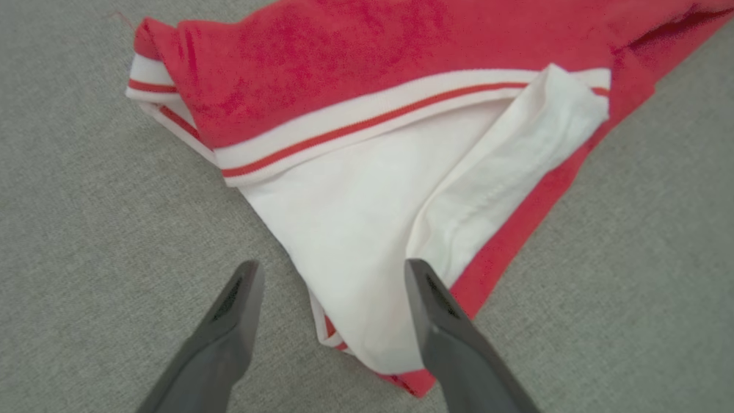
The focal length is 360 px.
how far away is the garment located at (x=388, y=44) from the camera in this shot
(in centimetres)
14.9 cm
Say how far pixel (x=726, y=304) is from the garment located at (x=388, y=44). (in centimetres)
19.5 cm
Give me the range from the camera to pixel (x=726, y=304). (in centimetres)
16.7 cm
